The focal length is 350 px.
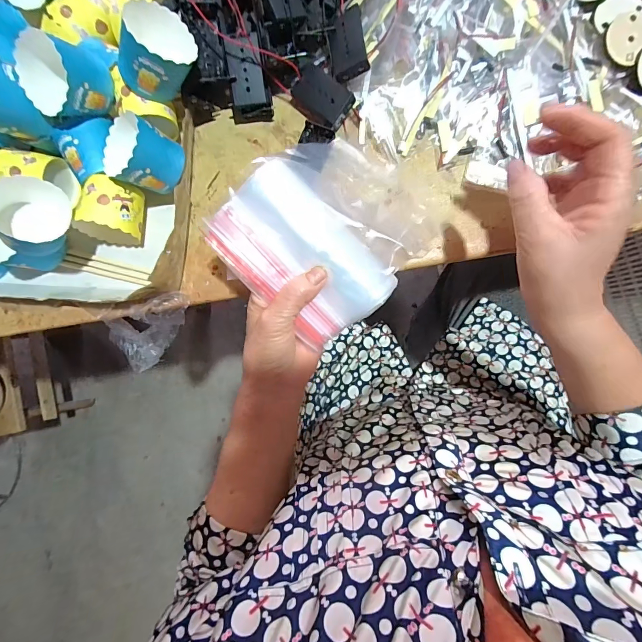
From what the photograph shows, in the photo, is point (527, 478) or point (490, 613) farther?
point (527, 478)

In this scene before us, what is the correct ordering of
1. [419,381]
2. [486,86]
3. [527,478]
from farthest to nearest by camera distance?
[419,381] → [486,86] → [527,478]

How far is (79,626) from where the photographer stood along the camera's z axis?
1068 millimetres

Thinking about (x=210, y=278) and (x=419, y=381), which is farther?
(x=419, y=381)

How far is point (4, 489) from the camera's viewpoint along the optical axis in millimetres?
1178

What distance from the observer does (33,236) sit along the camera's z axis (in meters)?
0.295

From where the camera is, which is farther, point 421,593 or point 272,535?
point 272,535

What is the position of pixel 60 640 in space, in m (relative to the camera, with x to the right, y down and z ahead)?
(-0.793, 0.971, 1.068)

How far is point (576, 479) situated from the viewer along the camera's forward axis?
23.6 centimetres

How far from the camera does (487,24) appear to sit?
1.025 ft

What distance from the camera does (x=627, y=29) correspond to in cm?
30.7

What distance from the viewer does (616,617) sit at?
154mm

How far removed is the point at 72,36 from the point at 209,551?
47.6 cm

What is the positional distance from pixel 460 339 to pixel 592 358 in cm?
24.5

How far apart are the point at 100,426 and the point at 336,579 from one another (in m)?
1.207

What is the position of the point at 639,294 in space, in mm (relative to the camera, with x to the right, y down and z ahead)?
(766, -65, 847)

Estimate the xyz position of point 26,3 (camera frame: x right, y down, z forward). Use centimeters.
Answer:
(-28.4, -30.7, 34.0)

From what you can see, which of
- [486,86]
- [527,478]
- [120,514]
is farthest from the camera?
[120,514]

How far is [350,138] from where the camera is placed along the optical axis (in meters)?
0.351

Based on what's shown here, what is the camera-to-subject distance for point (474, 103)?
1.062 feet

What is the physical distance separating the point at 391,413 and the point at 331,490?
13.2cm

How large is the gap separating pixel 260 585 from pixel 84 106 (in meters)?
0.394

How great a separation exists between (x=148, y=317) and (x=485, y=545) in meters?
0.339
